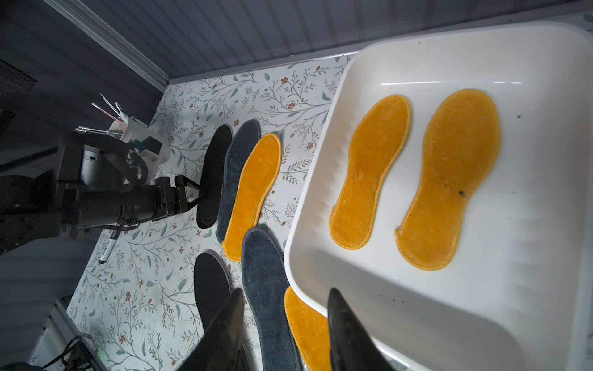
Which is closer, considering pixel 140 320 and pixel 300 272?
pixel 300 272

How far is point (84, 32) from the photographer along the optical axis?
1.978 feet

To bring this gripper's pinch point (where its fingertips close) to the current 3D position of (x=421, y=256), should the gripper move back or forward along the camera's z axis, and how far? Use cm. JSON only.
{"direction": "forward", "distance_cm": 15.9}

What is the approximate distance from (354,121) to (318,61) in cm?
17.5

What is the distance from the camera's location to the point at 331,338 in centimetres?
8.6

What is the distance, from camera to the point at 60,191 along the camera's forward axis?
25.5 centimetres

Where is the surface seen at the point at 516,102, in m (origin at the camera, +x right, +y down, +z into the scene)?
(0.288, -0.092, 0.261)

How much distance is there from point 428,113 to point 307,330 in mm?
336

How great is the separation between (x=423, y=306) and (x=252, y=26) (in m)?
0.57

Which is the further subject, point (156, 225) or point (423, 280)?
point (156, 225)

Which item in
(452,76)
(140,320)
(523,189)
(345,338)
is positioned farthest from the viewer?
(140,320)

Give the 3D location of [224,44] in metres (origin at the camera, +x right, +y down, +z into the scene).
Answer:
(-0.163, -0.336, 0.545)

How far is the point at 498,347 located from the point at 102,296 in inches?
29.49

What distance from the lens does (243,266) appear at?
358 millimetres

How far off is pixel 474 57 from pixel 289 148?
0.29 metres

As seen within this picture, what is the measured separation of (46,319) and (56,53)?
70.3 centimetres

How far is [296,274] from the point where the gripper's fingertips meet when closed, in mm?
175

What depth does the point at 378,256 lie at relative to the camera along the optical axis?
0.918 feet

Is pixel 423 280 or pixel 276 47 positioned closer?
pixel 423 280

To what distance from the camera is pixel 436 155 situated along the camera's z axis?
27.4 centimetres

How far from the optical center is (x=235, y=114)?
516 millimetres

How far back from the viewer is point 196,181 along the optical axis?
0.51 metres

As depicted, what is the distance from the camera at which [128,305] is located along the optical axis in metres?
0.47

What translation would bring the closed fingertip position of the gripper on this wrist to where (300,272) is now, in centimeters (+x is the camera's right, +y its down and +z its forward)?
(1.7, 5.9, 17.6)

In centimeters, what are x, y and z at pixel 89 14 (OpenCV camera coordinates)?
(-55.9, -44.3, 58.6)

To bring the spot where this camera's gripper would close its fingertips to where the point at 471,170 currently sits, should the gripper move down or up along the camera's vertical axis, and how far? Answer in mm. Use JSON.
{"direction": "up", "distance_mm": 64}

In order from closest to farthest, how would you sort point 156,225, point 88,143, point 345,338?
point 345,338
point 88,143
point 156,225
